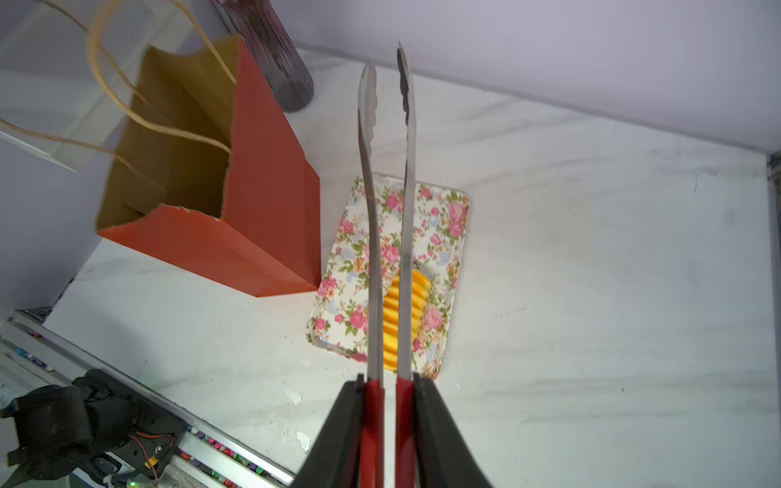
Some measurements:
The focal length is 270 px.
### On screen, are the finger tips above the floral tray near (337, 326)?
no

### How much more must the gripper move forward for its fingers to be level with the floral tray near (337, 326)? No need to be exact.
approx. 27 centimeters

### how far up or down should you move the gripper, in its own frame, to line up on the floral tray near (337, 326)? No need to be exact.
23 centimeters down

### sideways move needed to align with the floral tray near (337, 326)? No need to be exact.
8 centimeters to the left

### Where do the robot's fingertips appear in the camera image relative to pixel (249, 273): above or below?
below

